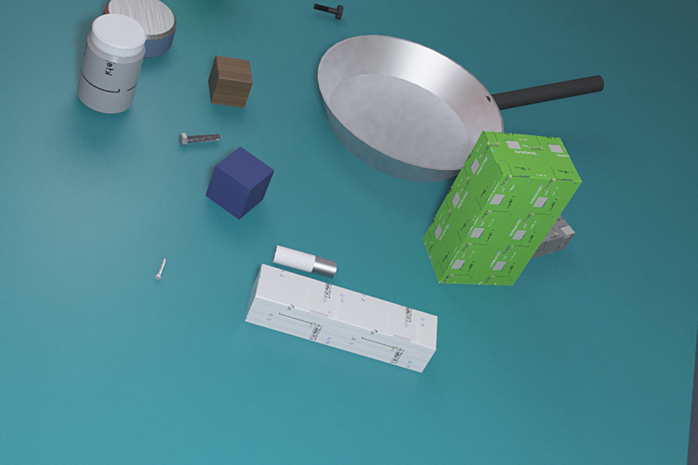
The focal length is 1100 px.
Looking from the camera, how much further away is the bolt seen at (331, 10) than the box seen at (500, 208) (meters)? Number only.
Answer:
0.34
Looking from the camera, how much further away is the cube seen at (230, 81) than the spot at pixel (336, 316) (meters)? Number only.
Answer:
0.19
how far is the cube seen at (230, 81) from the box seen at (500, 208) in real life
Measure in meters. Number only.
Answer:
0.35
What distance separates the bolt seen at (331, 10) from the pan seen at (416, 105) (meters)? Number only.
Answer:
0.19
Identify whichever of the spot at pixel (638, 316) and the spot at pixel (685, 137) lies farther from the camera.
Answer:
spot at pixel (685, 137)
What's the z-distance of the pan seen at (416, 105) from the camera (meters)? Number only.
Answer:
1.39
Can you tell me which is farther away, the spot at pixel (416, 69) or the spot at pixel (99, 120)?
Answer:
spot at pixel (416, 69)
